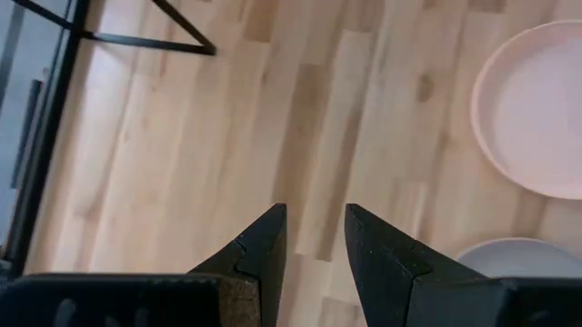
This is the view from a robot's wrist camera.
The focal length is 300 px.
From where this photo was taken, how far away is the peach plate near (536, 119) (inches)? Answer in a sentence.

Relative to the camera, the peach plate near (536, 119) sits at a depth of 12.6 in.

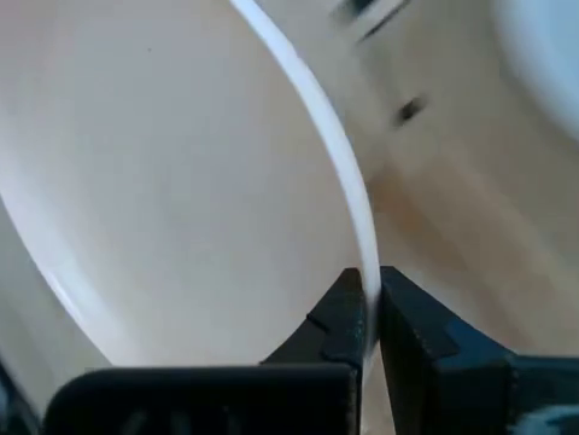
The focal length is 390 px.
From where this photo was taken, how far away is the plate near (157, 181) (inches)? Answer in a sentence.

Relative to the camera, the plate near (157, 181) sits at a depth of 6.1 in.

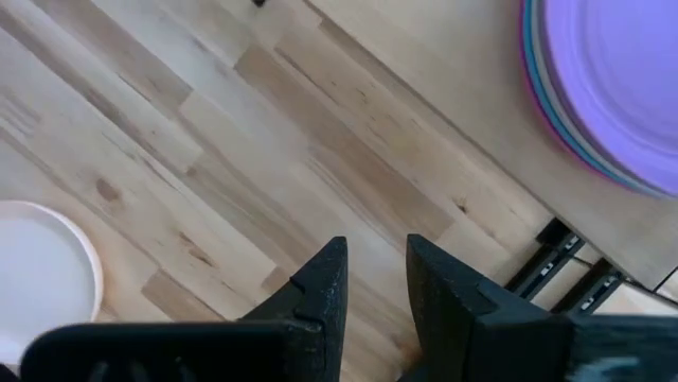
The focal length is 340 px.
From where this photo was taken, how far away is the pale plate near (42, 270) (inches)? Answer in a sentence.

Relative to the camera, the pale plate near (42, 270) sits at a depth of 15.6 in.

